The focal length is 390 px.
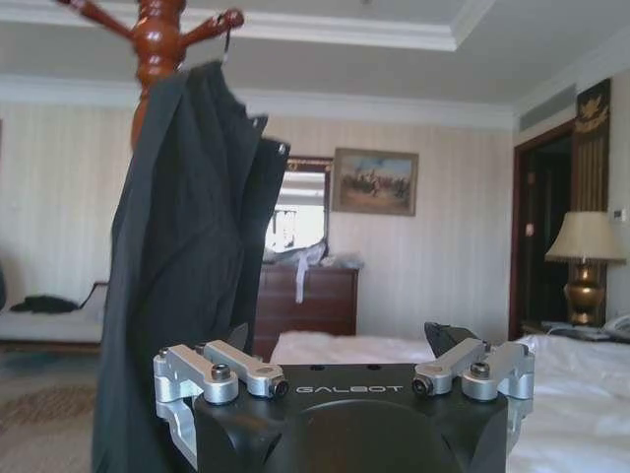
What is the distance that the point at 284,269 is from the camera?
323.1 centimetres

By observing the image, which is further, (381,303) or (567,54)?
(381,303)

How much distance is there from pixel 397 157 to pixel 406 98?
0.579m

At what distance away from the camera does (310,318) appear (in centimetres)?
323.3

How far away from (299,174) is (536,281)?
247.1 cm

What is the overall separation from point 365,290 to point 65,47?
10.667ft

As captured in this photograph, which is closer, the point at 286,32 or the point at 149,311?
the point at 149,311

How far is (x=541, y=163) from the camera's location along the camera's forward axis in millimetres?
3671

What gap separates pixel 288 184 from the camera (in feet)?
12.161

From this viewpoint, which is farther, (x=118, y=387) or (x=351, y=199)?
(x=351, y=199)

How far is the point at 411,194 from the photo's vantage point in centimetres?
380.0

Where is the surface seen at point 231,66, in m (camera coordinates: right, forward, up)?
(-0.717, 3.242, 1.472)

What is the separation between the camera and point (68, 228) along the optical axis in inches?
143.12

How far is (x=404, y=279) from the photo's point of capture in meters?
3.788

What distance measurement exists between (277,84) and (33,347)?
2.934m

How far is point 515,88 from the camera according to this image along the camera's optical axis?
11.336 ft

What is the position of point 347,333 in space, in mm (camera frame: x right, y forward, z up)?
(258, 3250, -768)

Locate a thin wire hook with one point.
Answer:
(228,40)

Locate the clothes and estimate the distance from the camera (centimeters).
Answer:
[188,256], 41.9 centimeters
